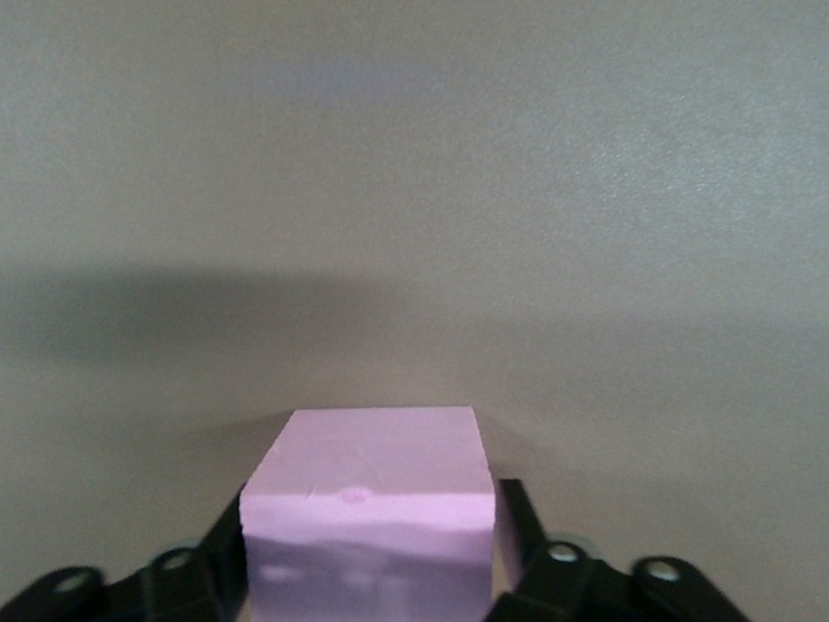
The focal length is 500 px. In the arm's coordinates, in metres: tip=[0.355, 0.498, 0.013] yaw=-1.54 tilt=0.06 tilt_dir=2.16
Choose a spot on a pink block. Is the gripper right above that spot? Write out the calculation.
Pink block: pixel (367, 506)
Where the gripper would land: (384, 495)
Offset right in the picture ≈ 0.001 m
Offset up in the picture ≈ 0.022 m (measured in the arm's xy plane; from this camera angle, the point appears below the landing spot)
Picture right, in the arm's axes = (cos(yaw), sin(yaw)) = (cos(-1.54), sin(-1.54)) = (0.031, -1.000)
Picture up, in the arm's axes = (-sin(yaw), cos(yaw)) = (1.000, 0.031)
Move = offset right × picture right + offset up × picture up = 0.001 × (0.031, -1.000) + 0.022 × (1.000, 0.031) = (0.022, 0.000) m
Target = tip + move = (0.355, 0.498) + (0.022, 0.000) = (0.377, 0.498) m
Distance to move = √(0.022² + 0.000²) = 0.022 m
Lined up (within 0.02 m)? 0.022 ≥ 0.02, so no
